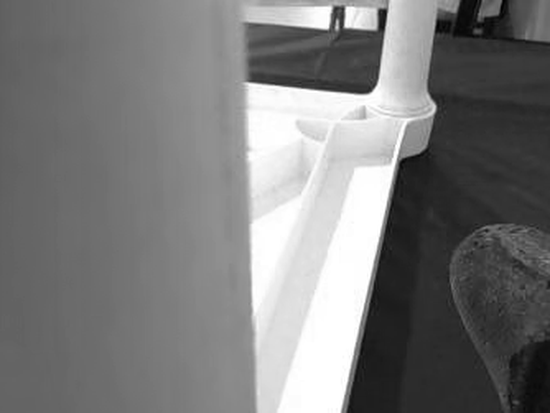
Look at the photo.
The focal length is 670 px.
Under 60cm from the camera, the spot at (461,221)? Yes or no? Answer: yes
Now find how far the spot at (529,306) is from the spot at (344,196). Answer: about 37.5cm
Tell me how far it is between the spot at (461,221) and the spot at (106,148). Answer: about 42.1cm
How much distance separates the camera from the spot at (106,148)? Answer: about 5.9cm
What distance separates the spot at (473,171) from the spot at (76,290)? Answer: about 48.4cm
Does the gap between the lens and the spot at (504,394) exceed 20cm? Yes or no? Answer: no
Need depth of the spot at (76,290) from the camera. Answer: about 6.1cm
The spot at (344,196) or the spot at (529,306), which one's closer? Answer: the spot at (529,306)
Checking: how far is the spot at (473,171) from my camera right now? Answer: about 51.5cm
